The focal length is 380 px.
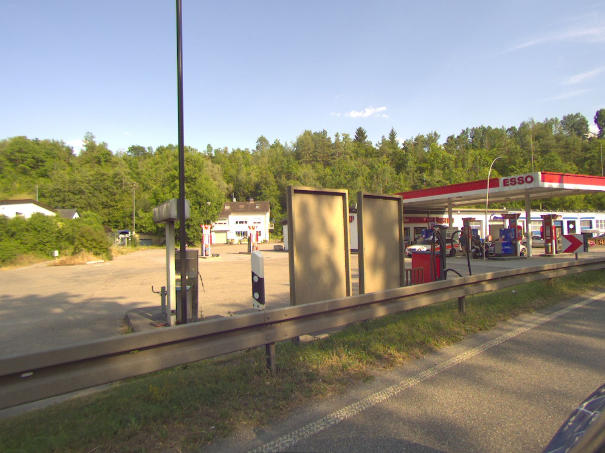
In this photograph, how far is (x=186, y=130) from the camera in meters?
4.36

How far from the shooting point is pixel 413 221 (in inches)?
1533

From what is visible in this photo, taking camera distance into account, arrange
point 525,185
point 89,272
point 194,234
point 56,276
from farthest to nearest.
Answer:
point 194,234, point 525,185, point 89,272, point 56,276

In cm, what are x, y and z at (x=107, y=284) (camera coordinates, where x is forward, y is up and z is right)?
(1511, -230, -800)

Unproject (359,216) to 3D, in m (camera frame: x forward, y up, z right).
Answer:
(6.27, 0.16, 0.94)

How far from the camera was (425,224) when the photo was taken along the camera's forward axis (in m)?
40.0

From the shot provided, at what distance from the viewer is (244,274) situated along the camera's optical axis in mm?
18738

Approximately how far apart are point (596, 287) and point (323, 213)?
7.72 m

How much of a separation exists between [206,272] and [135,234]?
58.0 metres

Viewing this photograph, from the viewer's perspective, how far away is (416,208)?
39.2 m

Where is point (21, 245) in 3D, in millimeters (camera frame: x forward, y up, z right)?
(37127, -1902, -28577)

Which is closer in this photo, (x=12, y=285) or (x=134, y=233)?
(x=12, y=285)

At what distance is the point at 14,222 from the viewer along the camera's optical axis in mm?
39374

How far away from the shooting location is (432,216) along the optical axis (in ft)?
110

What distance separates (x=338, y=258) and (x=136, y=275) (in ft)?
51.4

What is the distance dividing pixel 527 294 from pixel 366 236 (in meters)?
3.77

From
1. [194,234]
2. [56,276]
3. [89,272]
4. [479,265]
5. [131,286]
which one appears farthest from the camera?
[194,234]

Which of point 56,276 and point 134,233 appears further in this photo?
point 134,233

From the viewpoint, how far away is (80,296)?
40.2 ft

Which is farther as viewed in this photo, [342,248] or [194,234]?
[194,234]

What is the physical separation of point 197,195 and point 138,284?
51641 millimetres

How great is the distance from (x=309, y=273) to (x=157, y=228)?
65.2 metres

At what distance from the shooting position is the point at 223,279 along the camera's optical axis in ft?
54.1
